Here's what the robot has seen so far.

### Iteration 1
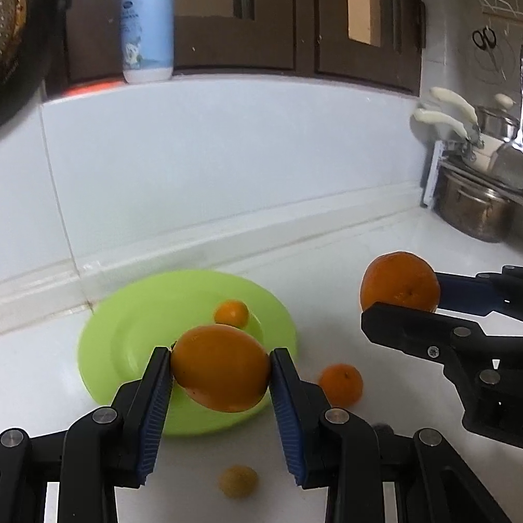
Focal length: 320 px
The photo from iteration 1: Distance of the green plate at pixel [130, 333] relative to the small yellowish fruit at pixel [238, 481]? roughly 0.196 m
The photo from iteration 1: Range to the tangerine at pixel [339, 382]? roughly 0.243 m

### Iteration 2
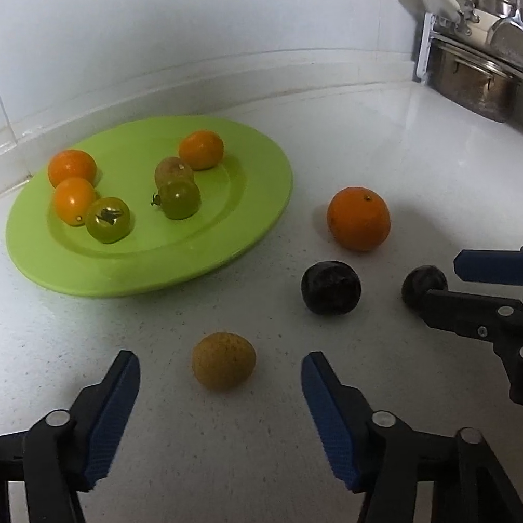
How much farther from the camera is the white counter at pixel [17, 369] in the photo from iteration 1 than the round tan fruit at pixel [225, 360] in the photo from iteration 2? 0.165 m
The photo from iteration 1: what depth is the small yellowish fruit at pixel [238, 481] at roughly 0.188 m
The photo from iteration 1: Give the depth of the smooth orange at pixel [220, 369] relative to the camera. roughly 0.108 m
